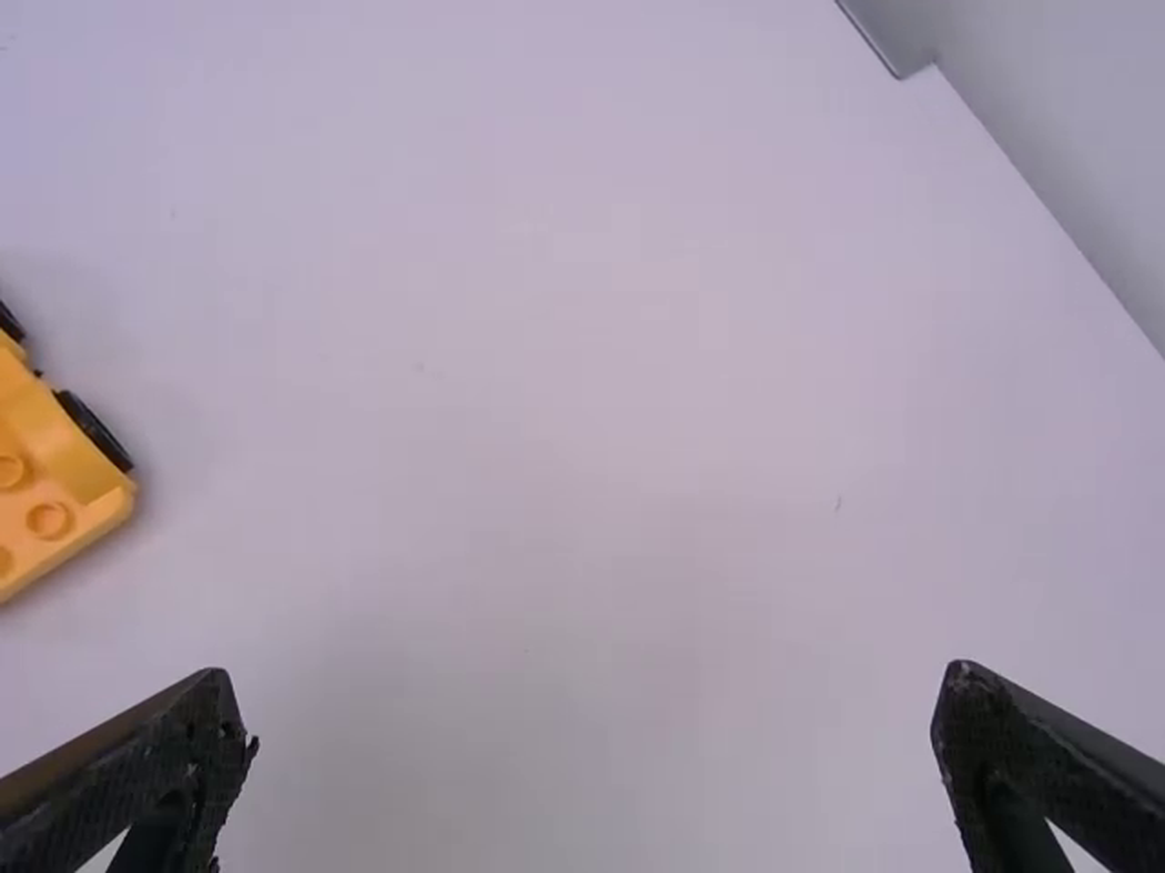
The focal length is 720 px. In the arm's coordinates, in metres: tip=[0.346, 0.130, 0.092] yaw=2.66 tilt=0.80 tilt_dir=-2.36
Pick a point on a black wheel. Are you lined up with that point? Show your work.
Black wheel: at (82, 417)
Going straight down, the gripper lands at: (464, 684)
Gap right in the image ≈ -0.104 m
Gap up in the image ≈ 0.067 m
Image right, in the arm's axes = (cos(yaw), sin(yaw)) = (cos(2.66), sin(2.66)) = (-0.886, 0.463)
Image up, in the arm's axes = (-sin(yaw), cos(yaw)) = (-0.463, -0.886)
Move = gap right * image right + gap up * image up = -0.104 * (-0.886, 0.463) + 0.067 * (-0.463, -0.886) = (0.061, -0.108) m
Target = tip + move = (0.346, 0.130) + (0.061, -0.108) = (0.407, 0.022) m
Length of the move = sqrt(0.061^2 + (-0.108)^2) = 0.124 m
Lined up (within 0.02 m)? 0.124 >= 0.02, so no
